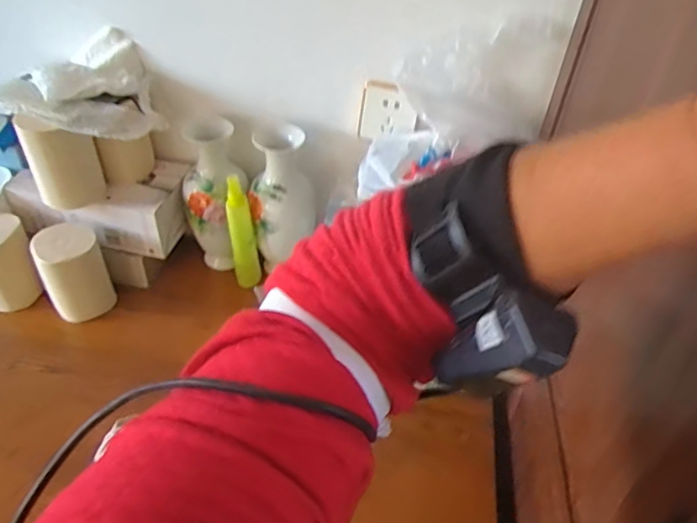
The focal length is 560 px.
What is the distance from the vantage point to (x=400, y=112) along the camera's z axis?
80.4cm

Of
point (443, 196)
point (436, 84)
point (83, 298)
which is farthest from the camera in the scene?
point (83, 298)

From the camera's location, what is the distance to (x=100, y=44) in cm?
79.3

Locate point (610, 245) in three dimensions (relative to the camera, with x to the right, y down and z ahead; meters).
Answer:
(0.108, -0.007, 0.229)

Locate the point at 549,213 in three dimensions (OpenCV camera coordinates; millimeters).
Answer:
(86, -20, 239)

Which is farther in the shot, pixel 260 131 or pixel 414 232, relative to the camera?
pixel 260 131

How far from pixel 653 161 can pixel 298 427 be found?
17.9 centimetres

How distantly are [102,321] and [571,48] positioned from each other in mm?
767

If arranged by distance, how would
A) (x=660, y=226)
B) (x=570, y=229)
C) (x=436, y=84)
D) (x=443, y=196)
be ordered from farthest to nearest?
(x=436, y=84)
(x=443, y=196)
(x=570, y=229)
(x=660, y=226)

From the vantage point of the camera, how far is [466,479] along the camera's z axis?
2.357 feet

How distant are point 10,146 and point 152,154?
0.649ft

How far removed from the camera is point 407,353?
286 millimetres

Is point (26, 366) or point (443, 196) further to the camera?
point (26, 366)

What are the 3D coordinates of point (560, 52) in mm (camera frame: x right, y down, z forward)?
(271, -267, 714)

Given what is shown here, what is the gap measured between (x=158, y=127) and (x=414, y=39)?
370 millimetres

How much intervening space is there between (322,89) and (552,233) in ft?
2.222

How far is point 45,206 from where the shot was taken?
81.7 centimetres

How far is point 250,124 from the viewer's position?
2.667ft

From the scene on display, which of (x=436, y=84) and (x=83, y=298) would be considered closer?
(x=436, y=84)

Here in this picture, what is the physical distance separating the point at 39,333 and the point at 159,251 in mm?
211

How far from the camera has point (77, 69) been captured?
2.561ft

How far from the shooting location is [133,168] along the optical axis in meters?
0.831

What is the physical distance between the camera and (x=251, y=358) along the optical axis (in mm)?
259
